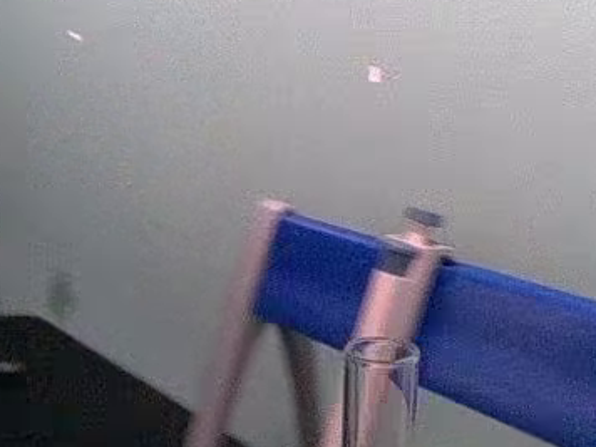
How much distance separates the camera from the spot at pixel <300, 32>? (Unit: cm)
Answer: The spot at pixel <300, 32> has a depth from the camera of 54.6 centimetres.
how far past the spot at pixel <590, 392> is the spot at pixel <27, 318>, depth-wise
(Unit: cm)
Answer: Relative to the camera, the spot at pixel <27, 318> is deeper than the spot at pixel <590, 392> by 65.1 centimetres.
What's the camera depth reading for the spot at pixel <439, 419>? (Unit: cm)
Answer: The range from the camera to the spot at pixel <439, 419> is 48.5 centimetres.
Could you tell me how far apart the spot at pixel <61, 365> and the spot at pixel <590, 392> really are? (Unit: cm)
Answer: The 3D distance between the spot at pixel <61, 365> and the spot at pixel <590, 392> comes to 66.7 centimetres.
